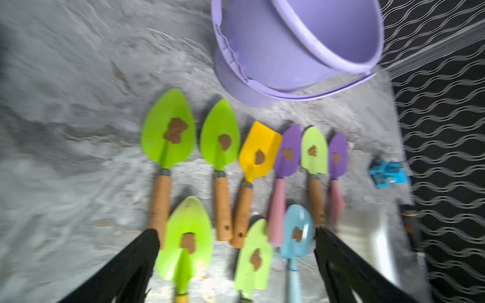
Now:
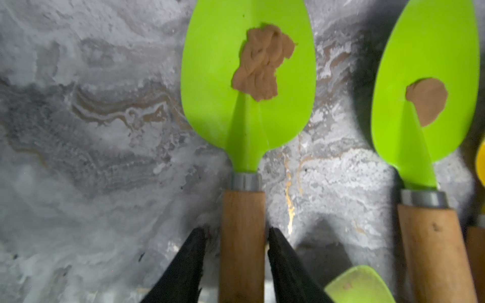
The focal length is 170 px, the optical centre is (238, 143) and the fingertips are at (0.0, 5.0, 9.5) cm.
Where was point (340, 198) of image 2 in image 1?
[192, 178]
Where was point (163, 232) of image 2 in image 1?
[104, 193]
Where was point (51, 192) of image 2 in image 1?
[39, 173]
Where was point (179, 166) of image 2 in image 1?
[116, 163]
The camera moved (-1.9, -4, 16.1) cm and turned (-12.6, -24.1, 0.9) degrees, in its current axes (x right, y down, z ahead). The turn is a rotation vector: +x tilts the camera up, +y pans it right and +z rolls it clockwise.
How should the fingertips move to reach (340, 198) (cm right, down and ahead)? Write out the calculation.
In image 1: (192, 178)
Lens distortion: small
Without the rotation = (192, 178) rotated by (12.6, 24.1, -0.9) degrees = (266, 139)
Shift in x = 266 - 340 = -74 px
Pixels from centre = 266 - 238 = 28 px
Depth = (focal length * move right - pixels from centre * move ahead) / shift = (170 * (-1.9) - 28 * 16.1) / (-74) = (-323 - 450.8) / (-74) = -773.8 / (-74) = 10.5 cm
Right of the camera: about 6.3 cm
Down from the camera: about 3.2 cm
Offset = (right, down, depth) - fingertips = (6.3, 3.2, 10.5) - (0.0, 5.0, 9.5) = (6.3, -1.8, 1.0) cm
If I closed now, would that point be between the fingertips? no
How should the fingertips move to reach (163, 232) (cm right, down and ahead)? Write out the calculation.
In image 1: (104, 193)
Lens distortion: small
Without the rotation = (104, 193) rotated by (12.6, 24.1, -0.9) degrees = (198, 149)
Shift in y = 149 - 232 = -83 px
Pixels from centre = 149 - 143 = 6 px
Depth = (focal length * move down - pixels from centre * move ahead) / shift = (170 * (-4) - 6 * 16.1) / (-83) = (-680 - 96.6) / (-83) = -776.6 / (-83) = 9.4 cm
Right of the camera: about -4.2 cm
Down from the camera: about 4.6 cm
Offset = (right, down, depth) - fingertips = (-4.2, 4.6, 9.4) - (0.0, 5.0, 9.5) = (-4.2, -0.4, -0.1) cm
If I closed now, would that point be between the fingertips? maybe
